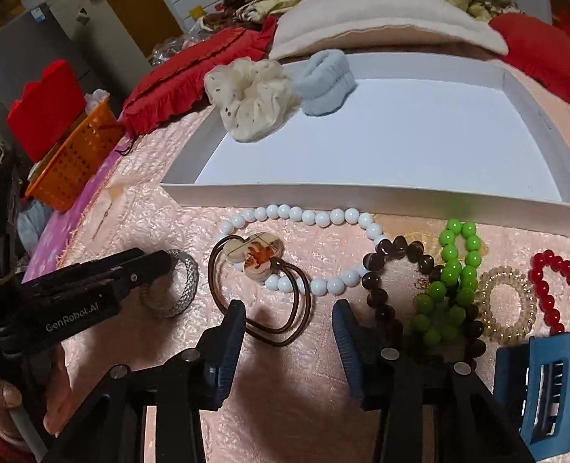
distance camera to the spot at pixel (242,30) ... 0.34 m
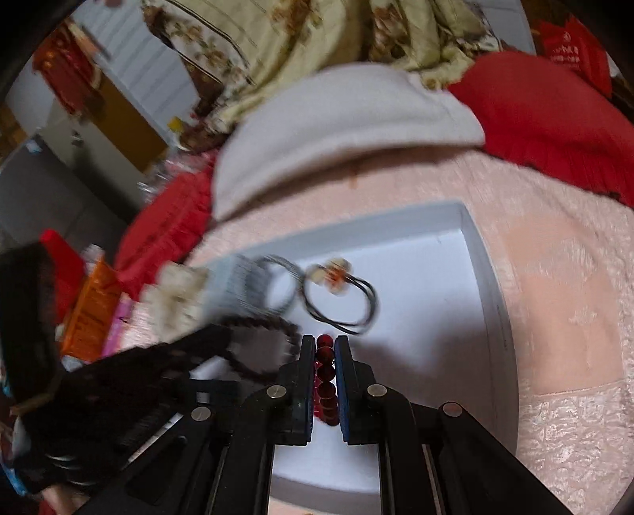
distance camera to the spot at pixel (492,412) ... 0.11 m
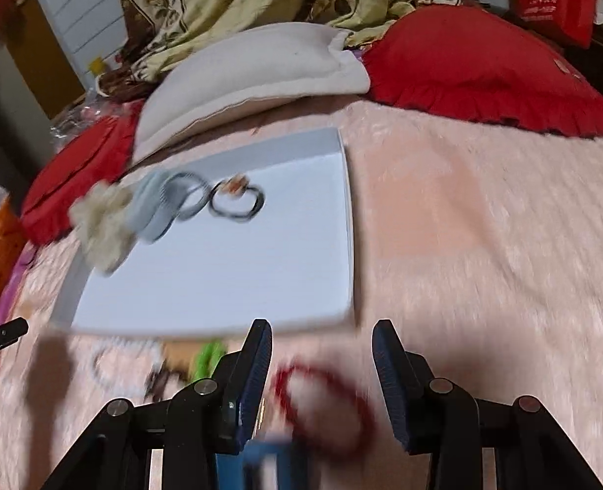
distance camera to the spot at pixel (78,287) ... 0.30 m
